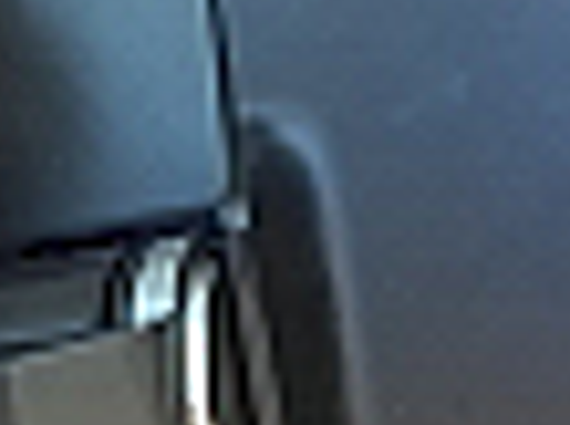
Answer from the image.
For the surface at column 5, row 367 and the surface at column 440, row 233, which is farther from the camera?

Farther: the surface at column 440, row 233

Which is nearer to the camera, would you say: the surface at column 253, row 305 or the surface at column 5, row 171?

The surface at column 253, row 305 is nearer the lens.

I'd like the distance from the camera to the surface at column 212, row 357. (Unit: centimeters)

36.2 cm from the camera.

